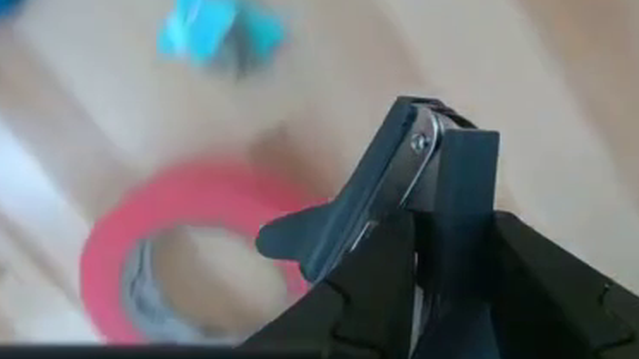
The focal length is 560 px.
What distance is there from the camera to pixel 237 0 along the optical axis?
209mm

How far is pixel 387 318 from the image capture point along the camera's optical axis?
6.6cm

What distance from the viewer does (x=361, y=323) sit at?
0.064m

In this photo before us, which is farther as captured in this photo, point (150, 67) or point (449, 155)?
point (150, 67)

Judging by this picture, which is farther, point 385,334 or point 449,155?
point 449,155

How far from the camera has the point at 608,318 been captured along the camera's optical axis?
0.060 metres

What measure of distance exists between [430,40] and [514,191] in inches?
2.76

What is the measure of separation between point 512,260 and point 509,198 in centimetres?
14.7

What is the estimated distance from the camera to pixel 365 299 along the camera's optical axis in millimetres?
69

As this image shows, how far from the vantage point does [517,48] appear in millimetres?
194

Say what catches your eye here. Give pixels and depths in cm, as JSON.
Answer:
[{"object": "small dark stapler remover", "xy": [406, 177], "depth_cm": 10.3}]

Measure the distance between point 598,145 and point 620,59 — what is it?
0.112 ft

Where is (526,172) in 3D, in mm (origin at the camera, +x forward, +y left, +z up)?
(212, -82, 2)

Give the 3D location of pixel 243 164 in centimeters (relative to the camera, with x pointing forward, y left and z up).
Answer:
(23.7, 3.1, 0.7)

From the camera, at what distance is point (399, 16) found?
198mm

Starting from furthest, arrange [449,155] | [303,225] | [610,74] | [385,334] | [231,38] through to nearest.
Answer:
[231,38]
[610,74]
[303,225]
[449,155]
[385,334]

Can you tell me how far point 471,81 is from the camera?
0.664 ft

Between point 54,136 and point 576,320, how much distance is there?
23.8 centimetres
